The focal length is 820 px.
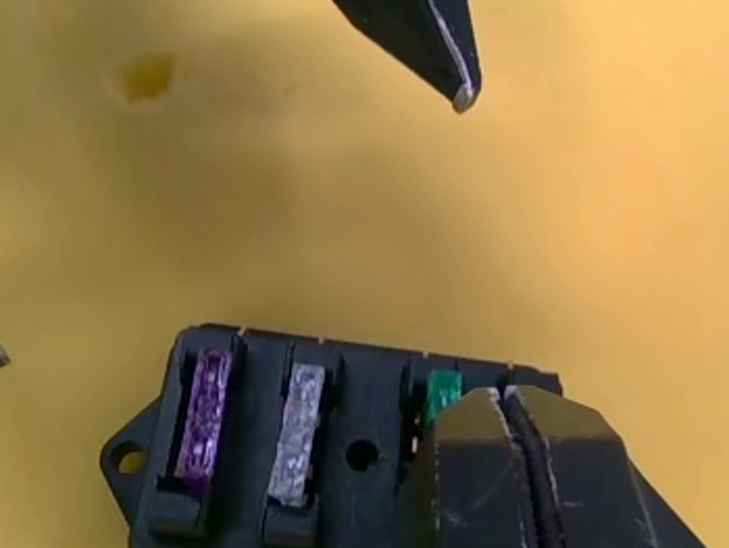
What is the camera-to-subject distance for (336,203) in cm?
16.6

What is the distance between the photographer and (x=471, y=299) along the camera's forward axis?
0.158 meters

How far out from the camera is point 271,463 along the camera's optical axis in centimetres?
13.0

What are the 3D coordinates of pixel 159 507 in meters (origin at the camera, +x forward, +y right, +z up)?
(0.122, -0.030, -0.035)

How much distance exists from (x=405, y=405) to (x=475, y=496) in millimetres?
68

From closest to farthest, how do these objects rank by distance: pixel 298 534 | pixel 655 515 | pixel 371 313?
pixel 655 515 → pixel 298 534 → pixel 371 313

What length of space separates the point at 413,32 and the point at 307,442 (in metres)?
0.065

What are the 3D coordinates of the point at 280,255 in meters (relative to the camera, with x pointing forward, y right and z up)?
(0.160, -0.016, 0.003)

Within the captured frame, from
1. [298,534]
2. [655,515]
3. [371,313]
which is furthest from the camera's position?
[371,313]

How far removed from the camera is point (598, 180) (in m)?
0.173

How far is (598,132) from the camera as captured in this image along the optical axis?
17.9 cm

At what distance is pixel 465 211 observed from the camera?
16.7cm

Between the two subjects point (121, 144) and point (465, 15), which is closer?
point (465, 15)

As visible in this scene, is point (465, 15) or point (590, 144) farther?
point (590, 144)

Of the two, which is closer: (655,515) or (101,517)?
(655,515)

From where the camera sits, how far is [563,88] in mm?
183

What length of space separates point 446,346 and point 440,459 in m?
0.082

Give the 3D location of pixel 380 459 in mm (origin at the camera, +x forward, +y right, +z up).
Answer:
(132, 3, -30)

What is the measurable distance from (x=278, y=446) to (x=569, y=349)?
2.39 inches

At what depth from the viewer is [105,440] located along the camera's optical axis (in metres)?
0.142

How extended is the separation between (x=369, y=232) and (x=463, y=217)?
20 mm

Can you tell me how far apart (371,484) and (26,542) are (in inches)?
2.26

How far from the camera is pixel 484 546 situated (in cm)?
6.3
